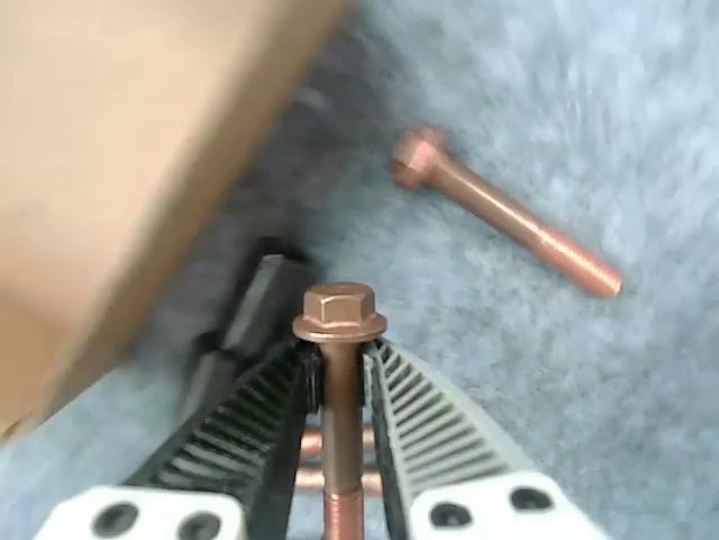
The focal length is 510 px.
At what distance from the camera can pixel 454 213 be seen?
0.152 m

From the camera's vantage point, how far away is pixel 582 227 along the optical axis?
0.149 m

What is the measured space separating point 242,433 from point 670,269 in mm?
129

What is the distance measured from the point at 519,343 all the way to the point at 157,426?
0.131m

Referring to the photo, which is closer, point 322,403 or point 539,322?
point 322,403

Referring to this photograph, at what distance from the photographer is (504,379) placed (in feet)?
0.539

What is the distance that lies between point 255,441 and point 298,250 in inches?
3.16

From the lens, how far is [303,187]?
0.156 metres

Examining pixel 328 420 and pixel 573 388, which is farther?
pixel 573 388

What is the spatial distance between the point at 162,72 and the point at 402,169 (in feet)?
0.254

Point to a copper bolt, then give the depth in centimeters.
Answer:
[339,316], 11.8 centimeters

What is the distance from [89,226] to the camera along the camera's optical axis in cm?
16.6

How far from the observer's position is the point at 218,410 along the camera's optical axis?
97 mm

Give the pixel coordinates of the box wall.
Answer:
(136, 147)

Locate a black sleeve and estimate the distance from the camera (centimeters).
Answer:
(253, 307), 15.3 centimeters

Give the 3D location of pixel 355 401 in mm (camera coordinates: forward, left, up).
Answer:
(119, 1, -31)

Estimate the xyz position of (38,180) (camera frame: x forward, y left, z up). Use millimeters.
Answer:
(164, 103, 29)

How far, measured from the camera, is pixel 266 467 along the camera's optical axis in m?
0.085

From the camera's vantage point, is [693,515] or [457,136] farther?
[693,515]

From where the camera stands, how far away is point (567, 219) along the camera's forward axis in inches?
5.86
